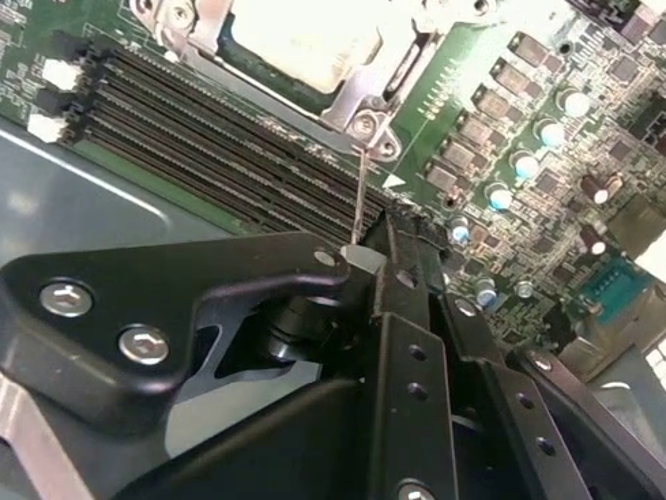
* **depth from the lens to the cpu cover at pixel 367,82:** 18.2 cm
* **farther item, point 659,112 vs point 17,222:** point 17,222
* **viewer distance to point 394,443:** 6.8 cm
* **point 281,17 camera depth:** 17.3 cm
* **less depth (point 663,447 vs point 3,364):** point 3,364
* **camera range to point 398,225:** 15.1 cm
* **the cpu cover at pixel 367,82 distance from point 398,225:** 5.9 cm
